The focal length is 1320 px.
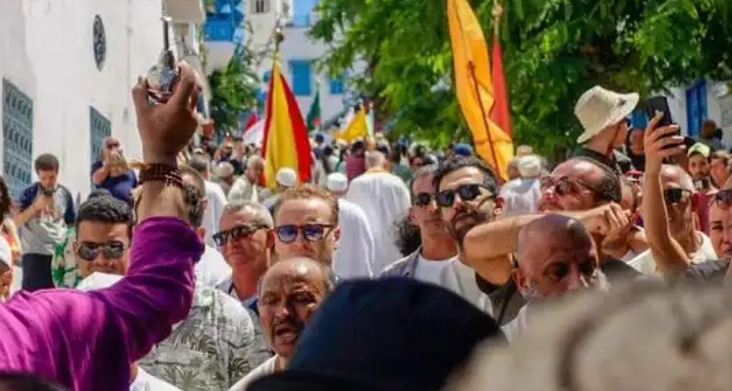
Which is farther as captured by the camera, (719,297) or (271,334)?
(271,334)

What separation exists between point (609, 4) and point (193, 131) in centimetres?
1298

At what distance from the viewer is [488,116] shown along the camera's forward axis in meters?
9.44

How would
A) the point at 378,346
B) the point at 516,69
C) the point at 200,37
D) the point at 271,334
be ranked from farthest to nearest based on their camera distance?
the point at 200,37 > the point at 516,69 > the point at 271,334 > the point at 378,346

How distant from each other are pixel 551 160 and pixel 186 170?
1079 centimetres

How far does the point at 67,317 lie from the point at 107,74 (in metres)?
16.0

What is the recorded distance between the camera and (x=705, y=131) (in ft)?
51.4

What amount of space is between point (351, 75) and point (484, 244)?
52.2 ft

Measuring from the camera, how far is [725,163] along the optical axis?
29.8 feet

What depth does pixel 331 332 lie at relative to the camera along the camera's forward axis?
4.50 ft

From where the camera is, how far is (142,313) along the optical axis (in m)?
2.87

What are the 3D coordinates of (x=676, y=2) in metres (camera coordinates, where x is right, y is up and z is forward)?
(3.47, 2.16, 14.67)

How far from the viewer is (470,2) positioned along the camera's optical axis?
15504 mm

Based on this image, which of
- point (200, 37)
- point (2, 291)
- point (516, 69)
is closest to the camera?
point (2, 291)

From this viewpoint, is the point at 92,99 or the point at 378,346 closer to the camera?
the point at 378,346

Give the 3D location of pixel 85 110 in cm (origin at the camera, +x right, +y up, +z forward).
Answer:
(-348, 106, 1652)

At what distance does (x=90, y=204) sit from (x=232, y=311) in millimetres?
1092

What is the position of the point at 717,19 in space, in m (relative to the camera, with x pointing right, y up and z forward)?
(4.18, 2.09, 15.60)

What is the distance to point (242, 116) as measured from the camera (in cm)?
5162

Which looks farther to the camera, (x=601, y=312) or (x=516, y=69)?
(x=516, y=69)

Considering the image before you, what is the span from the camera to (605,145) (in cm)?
636

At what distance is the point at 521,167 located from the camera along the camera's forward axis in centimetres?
820

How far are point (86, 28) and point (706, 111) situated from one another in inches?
536
